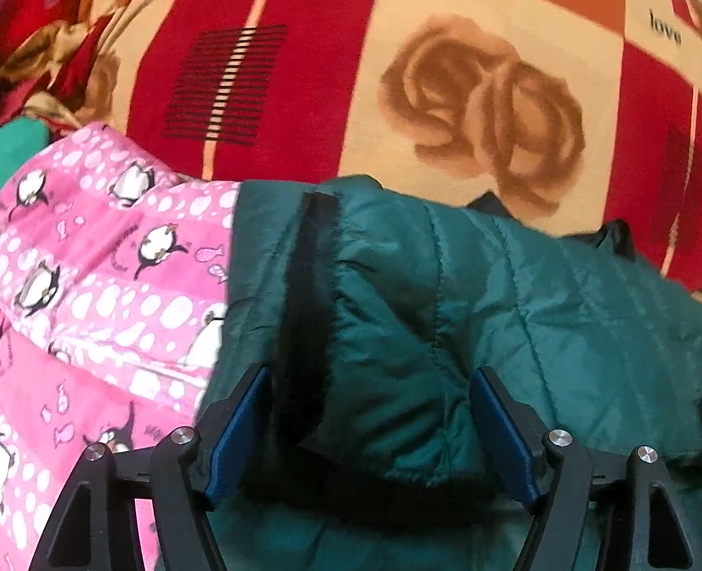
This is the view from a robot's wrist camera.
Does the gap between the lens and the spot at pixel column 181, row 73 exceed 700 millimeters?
No.
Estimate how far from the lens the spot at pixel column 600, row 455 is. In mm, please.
61 millimeters.
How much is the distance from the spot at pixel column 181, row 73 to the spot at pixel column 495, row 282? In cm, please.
37 centimeters.
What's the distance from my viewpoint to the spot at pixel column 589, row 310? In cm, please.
13 centimeters.
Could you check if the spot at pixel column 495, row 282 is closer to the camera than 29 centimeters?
Yes.
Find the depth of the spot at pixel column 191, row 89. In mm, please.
280 millimeters.
